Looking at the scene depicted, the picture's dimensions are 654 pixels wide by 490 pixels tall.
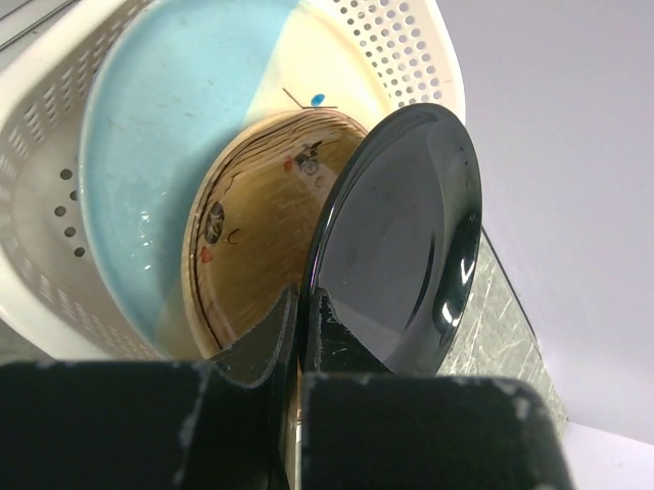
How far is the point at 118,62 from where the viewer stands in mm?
153

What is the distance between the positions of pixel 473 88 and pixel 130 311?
0.416 meters

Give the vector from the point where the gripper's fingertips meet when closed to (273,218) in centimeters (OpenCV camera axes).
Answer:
(-2.0, -3.2, 4.9)

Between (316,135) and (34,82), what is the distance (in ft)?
0.394

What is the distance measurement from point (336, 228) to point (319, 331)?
0.231 feet

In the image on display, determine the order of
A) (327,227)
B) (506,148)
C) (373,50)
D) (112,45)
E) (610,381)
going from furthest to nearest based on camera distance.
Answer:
(610,381)
(506,148)
(373,50)
(112,45)
(327,227)

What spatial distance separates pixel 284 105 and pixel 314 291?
0.120 meters

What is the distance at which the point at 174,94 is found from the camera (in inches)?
6.69

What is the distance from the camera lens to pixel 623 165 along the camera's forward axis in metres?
0.414

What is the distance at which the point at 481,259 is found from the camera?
599mm

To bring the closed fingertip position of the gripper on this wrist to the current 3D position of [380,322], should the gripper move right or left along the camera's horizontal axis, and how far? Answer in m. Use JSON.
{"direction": "right", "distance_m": 0.034}

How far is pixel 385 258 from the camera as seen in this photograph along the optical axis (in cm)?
19.6

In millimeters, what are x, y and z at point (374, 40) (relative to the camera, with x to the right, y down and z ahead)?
(44, -187, 358)

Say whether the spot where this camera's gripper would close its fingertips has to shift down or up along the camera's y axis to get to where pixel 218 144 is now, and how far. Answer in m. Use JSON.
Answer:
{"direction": "up", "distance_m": 0.065}

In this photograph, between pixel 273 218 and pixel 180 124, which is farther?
pixel 273 218

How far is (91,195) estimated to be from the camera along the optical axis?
0.484 feet

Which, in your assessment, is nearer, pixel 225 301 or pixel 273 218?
pixel 225 301

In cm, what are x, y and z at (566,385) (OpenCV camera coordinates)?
(51.4, 29.4, 84.3)

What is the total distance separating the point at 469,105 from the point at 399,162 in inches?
13.00

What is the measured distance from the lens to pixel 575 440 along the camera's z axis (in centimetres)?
92.8

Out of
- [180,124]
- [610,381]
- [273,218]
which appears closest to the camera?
[180,124]

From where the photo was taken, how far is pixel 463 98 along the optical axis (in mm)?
361

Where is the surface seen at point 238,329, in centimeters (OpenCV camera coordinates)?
(-4.0, 3.7, 18.2)

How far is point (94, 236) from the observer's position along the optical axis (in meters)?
0.149

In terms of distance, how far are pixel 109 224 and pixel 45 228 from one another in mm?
93

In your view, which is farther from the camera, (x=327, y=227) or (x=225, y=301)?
(x=225, y=301)

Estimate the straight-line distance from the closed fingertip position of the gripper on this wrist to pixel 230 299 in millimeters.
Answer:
49
